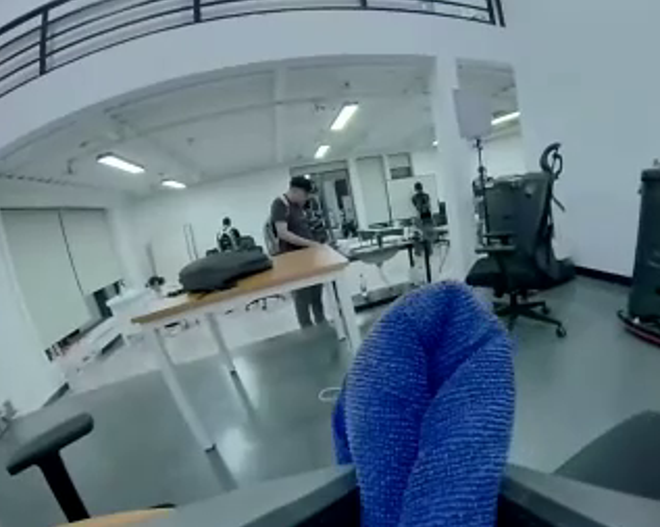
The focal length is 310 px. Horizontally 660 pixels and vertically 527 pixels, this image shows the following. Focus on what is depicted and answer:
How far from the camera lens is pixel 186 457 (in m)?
1.494

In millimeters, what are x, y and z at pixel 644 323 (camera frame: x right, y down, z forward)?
(1836, 302, 1236)

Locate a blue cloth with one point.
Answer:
(427, 415)

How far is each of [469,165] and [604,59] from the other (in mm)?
1578

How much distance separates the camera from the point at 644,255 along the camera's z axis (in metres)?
1.218

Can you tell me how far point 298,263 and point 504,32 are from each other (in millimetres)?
3405

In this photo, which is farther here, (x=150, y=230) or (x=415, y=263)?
(x=150, y=230)

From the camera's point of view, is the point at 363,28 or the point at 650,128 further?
the point at 363,28

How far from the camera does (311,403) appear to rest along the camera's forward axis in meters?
1.702

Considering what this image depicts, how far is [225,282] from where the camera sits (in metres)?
1.522

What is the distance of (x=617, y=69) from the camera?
168.4cm

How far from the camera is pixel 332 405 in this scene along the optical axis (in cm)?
162.5

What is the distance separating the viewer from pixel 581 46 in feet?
6.408

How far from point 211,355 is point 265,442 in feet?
5.395

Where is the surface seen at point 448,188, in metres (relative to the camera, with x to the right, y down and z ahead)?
(1.174, -0.798, 3.048)

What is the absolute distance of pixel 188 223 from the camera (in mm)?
6012

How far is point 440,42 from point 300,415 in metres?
3.443

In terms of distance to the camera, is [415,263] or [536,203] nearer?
[536,203]
